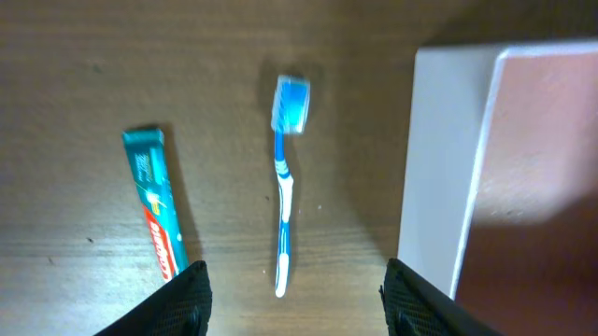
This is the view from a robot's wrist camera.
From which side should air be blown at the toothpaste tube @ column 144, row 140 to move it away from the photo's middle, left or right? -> right
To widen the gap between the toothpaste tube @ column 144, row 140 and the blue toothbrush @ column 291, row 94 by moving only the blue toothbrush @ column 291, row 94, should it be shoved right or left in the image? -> right
